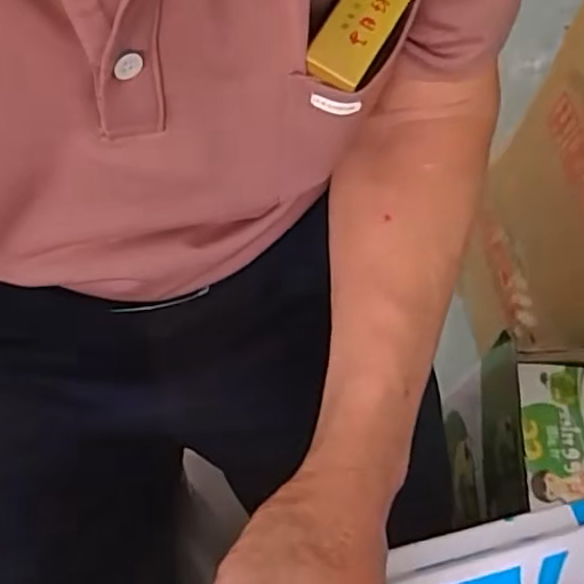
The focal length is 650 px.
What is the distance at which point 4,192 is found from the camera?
0.892 feet

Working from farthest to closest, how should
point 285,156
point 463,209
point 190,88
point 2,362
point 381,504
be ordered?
1. point 2,362
2. point 463,209
3. point 381,504
4. point 285,156
5. point 190,88

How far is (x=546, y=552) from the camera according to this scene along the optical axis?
0.345m

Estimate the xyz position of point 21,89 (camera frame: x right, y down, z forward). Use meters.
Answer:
(-0.100, -0.075, 0.230)

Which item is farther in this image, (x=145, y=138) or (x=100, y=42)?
(x=145, y=138)

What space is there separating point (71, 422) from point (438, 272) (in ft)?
0.961

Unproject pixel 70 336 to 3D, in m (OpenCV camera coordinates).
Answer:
(-0.168, 0.033, 0.483)

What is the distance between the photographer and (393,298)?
1.106ft

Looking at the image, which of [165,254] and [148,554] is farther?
[148,554]

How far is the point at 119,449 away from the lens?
480mm

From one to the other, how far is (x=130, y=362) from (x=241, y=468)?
0.114 metres

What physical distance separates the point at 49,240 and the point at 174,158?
0.275 feet

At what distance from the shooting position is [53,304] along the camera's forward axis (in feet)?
1.574

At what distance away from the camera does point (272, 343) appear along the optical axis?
487mm

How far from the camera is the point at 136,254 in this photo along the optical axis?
1.125 ft

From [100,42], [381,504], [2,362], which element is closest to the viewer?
[100,42]

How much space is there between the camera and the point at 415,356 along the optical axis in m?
0.336

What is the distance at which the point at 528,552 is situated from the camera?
0.347m

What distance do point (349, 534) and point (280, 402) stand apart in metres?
0.191

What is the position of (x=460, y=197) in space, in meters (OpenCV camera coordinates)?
(0.091, -0.052, 0.355)

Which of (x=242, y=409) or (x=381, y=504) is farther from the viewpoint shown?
(x=242, y=409)

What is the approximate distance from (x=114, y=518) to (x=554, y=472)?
38.6 cm
